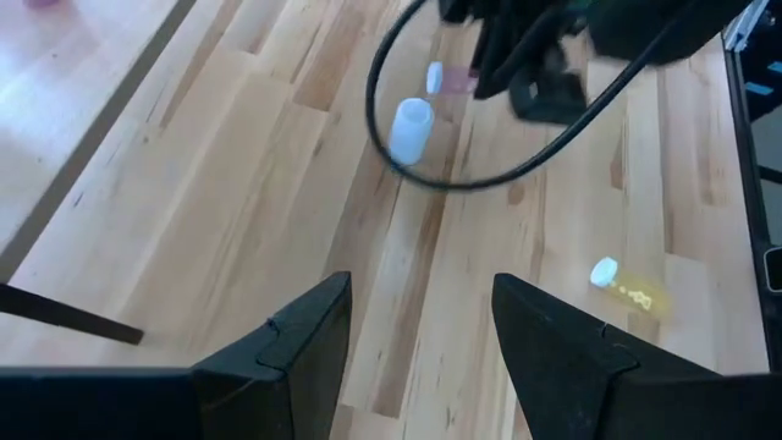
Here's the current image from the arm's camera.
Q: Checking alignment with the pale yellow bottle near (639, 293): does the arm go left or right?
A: For the pale yellow bottle near (639, 293), it's right.
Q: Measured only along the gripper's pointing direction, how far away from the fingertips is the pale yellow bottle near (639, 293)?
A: Approximately 222 mm.
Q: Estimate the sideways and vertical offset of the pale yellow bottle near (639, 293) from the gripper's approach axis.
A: It's 216 mm to the right and 129 mm down in the gripper's frame.
